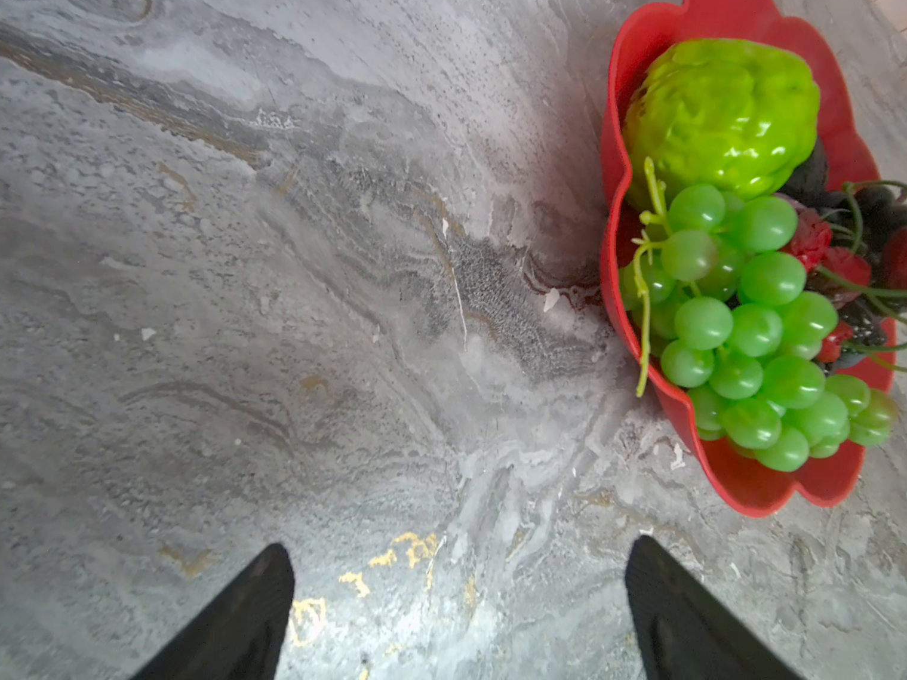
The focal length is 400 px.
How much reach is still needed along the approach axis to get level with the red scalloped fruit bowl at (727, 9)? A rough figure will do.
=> 18 cm
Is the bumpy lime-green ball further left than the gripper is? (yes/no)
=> no
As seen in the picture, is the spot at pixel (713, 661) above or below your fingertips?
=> below
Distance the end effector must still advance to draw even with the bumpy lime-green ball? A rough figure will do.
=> 11 cm
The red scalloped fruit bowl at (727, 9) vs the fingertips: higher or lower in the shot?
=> higher
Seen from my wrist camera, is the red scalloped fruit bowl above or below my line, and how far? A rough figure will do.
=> up by 13 cm
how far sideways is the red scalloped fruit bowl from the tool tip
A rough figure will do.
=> right by 14 cm
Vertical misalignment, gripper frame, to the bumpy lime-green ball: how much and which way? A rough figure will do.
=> up by 9 cm
